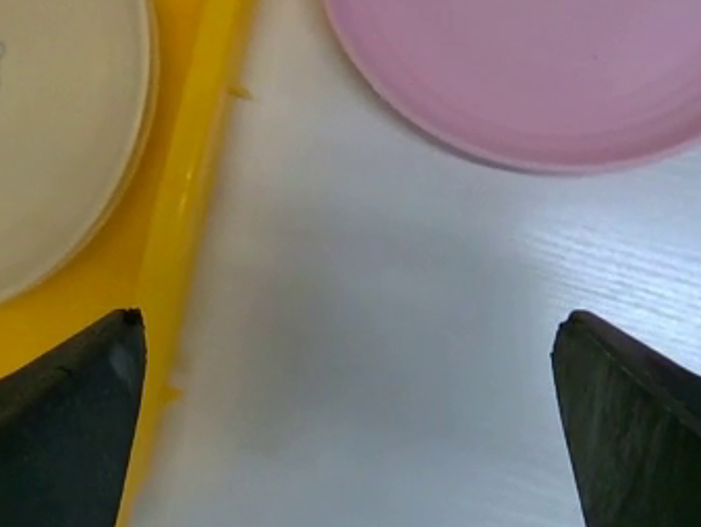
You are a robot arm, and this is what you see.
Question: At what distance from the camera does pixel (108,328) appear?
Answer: 13.4 cm.

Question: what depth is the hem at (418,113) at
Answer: I don't see the hem anywhere in the frame.

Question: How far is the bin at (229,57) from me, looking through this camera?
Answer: 29.3 cm, roughly.

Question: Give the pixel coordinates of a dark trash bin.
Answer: I don't see a dark trash bin.

